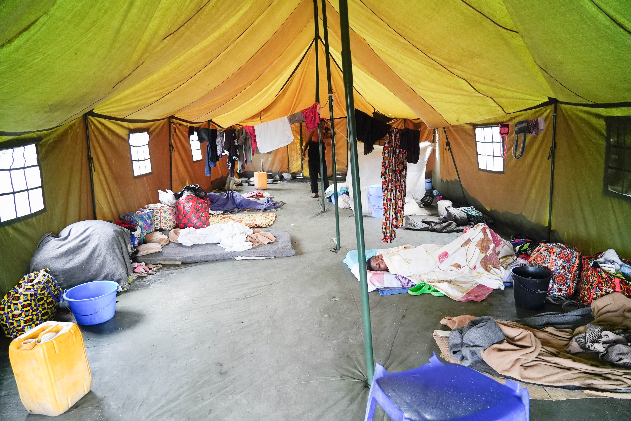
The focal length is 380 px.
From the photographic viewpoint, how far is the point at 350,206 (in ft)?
25.9

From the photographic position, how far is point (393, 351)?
112 inches

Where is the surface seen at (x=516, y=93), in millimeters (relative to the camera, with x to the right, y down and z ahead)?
(2008, -1172, 3846)

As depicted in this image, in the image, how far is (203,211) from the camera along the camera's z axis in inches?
250

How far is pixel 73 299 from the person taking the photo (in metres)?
3.24

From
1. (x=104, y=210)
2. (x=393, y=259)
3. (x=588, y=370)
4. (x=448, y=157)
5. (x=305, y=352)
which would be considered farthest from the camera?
(x=448, y=157)

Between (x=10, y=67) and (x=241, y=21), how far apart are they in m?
2.01

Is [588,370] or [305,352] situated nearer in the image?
[588,370]

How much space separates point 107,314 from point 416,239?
13.2 feet

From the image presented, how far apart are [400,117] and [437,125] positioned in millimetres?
2779

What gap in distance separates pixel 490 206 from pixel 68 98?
230 inches

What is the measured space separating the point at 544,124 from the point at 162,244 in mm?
5103

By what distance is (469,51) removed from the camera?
119 inches

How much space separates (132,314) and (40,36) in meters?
2.54

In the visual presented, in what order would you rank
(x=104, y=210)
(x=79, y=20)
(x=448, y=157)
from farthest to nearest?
(x=448, y=157), (x=104, y=210), (x=79, y=20)

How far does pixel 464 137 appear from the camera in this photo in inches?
270

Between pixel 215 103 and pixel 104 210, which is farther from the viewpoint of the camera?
pixel 215 103

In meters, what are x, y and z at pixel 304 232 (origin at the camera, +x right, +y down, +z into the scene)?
(-0.19, 0.36, 6.33)

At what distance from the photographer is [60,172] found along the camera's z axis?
4.35 m

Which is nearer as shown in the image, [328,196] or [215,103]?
[215,103]

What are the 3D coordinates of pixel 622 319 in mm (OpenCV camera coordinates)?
(2182, 778, 2729)

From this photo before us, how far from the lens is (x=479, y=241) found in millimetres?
4152

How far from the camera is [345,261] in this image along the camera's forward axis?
4707 millimetres
